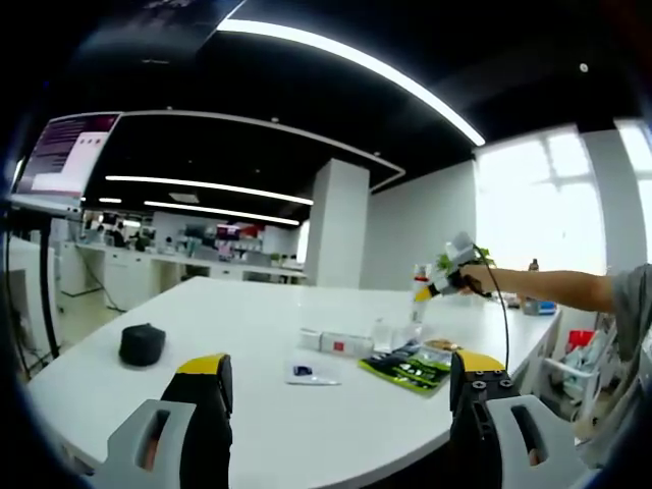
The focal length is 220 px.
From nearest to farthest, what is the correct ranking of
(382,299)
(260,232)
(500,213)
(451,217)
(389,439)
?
(389,439)
(382,299)
(500,213)
(451,217)
(260,232)

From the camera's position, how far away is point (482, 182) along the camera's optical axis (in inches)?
87.98

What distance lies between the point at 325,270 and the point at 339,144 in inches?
74.00

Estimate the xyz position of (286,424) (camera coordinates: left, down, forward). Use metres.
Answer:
(0.041, 0.138, 0.136)

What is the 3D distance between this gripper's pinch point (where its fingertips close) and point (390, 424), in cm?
11.2

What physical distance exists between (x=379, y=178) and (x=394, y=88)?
2228mm

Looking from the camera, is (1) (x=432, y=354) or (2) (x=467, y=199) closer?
(1) (x=432, y=354)

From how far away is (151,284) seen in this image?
182.4 cm

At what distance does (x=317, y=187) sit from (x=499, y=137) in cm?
307.1

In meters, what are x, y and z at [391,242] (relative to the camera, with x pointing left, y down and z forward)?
(-1.009, -0.265, 3.849)

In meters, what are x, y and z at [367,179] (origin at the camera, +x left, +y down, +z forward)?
(-0.523, -1.315, 3.471)

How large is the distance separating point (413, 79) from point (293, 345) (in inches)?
84.56

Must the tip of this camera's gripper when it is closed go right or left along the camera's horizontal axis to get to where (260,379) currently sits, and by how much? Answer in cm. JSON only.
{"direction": "left", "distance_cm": 8.2}

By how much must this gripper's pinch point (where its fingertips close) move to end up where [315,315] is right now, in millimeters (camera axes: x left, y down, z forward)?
(54, 104, 438)

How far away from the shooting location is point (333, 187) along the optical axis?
3232 mm

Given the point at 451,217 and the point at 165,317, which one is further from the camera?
the point at 451,217

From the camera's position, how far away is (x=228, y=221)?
16.308 feet

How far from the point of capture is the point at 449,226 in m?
2.71

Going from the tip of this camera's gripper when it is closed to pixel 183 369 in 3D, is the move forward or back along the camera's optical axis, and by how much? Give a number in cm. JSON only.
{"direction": "back", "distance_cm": 5.1}

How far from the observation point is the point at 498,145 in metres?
1.94

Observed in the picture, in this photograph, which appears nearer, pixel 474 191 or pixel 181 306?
pixel 181 306

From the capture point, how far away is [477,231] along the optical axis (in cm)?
229.5

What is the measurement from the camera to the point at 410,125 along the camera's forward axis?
2345 millimetres

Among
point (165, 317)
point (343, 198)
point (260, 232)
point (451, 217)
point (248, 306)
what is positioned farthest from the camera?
point (260, 232)

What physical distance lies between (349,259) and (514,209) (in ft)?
8.12

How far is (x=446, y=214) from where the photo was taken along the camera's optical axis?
2774 mm

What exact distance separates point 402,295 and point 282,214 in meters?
4.60
